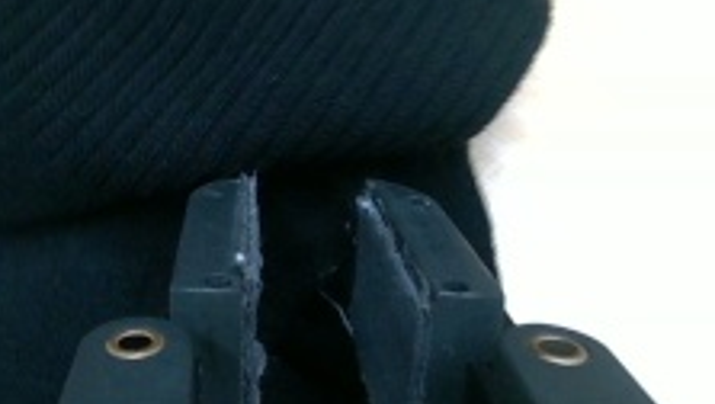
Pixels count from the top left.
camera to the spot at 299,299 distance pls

Somewhere near 3.9 inches.

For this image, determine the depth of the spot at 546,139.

I'd say 5.4 inches.

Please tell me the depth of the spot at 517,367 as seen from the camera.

Approximately 2.7 inches.

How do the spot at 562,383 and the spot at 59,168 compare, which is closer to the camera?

That would be the spot at 562,383.

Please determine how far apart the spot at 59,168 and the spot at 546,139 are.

Roughly 3.5 inches in a straight line.

